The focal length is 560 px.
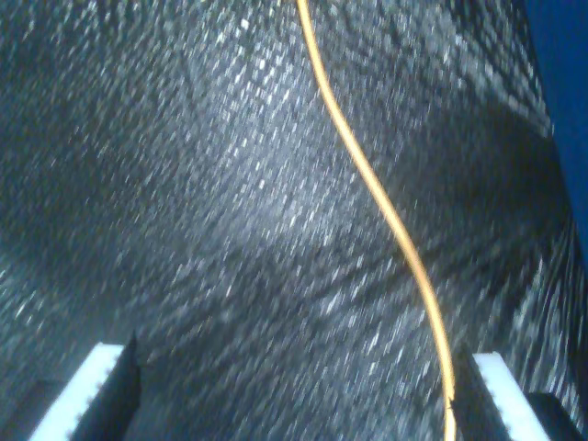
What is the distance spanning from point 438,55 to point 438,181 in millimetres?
93

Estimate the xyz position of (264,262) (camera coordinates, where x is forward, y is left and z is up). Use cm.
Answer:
(37.7, 2.5, -3.0)

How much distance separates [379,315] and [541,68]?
209 mm

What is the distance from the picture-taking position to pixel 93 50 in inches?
15.85

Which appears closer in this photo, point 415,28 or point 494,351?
point 494,351

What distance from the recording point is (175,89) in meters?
0.399

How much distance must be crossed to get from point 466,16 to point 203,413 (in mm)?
330

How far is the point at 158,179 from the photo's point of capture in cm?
38.8

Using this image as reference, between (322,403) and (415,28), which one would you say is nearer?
(322,403)

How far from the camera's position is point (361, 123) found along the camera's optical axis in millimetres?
394

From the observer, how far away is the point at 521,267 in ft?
1.233

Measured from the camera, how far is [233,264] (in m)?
0.377

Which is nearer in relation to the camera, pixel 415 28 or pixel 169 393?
pixel 169 393

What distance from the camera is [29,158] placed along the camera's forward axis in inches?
15.40

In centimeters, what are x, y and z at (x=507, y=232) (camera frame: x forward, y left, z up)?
(38.0, -14.0, -1.0)

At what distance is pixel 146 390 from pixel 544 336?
0.260 meters

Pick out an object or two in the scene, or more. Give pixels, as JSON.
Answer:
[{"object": "cable", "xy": [386, 210]}]

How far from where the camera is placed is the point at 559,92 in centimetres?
38.0
